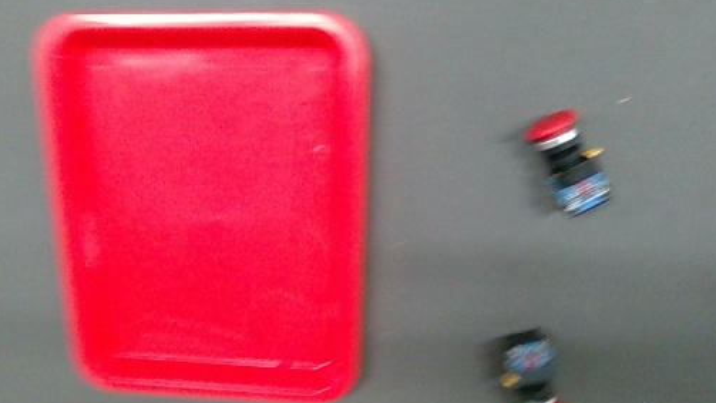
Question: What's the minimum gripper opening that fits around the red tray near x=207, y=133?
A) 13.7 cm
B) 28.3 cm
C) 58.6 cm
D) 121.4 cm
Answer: B

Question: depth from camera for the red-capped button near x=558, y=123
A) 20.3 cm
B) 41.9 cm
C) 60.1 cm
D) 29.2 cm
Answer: B

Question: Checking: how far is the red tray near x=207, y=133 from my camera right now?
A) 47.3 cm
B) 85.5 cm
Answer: A

